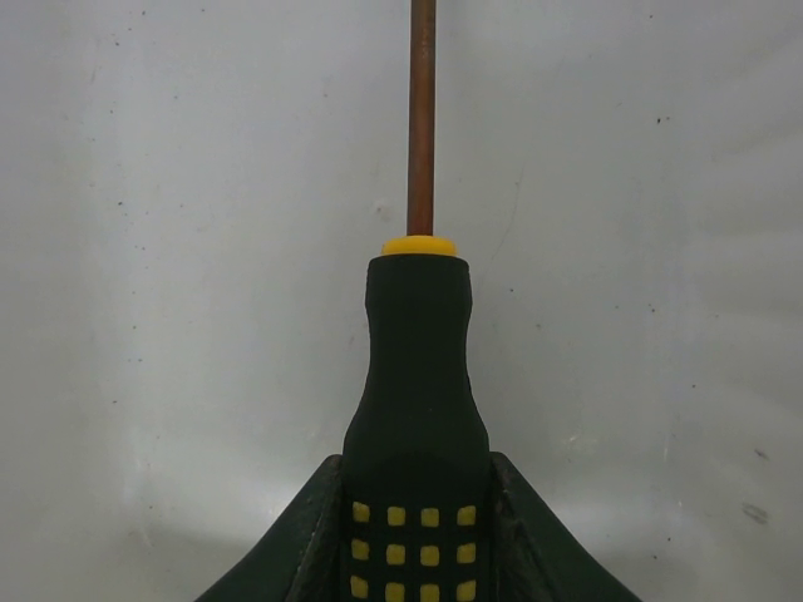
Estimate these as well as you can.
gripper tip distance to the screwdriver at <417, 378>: 27 mm.
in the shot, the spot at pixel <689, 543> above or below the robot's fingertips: Below.
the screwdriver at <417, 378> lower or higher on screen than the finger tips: Higher.
